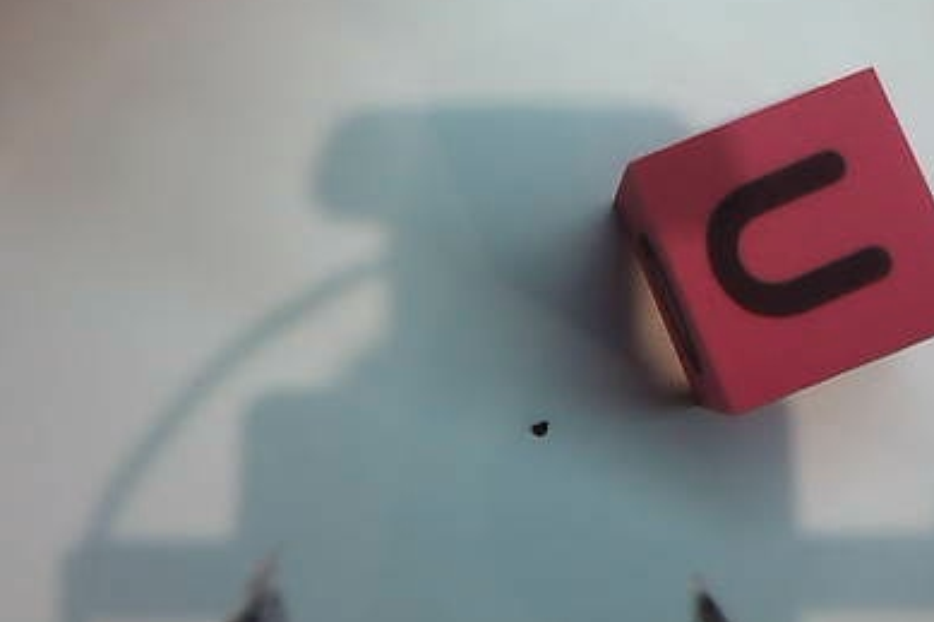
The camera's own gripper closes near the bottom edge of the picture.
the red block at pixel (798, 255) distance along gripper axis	10.1 centimetres
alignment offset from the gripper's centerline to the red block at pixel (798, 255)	right 4.5 centimetres and down 3.1 centimetres
